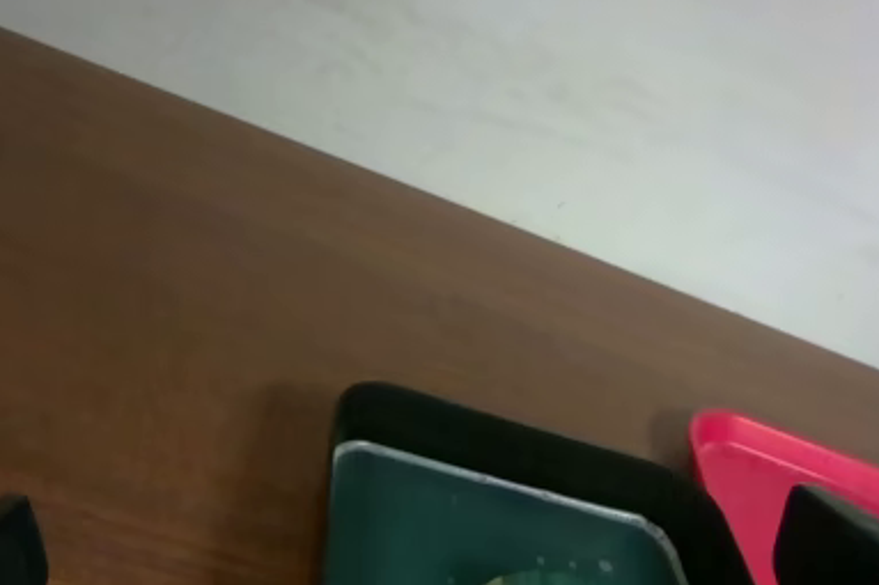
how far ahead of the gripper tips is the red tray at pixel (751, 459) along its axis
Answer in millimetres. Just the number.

297

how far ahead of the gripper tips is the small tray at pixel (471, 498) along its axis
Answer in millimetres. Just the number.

190

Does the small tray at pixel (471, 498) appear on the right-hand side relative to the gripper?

yes

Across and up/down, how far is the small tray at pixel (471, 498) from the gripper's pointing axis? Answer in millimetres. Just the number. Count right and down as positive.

(26, 174)

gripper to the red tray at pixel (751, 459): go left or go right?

right

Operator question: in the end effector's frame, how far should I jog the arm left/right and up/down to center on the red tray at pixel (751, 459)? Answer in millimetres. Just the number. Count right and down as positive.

(213, 244)

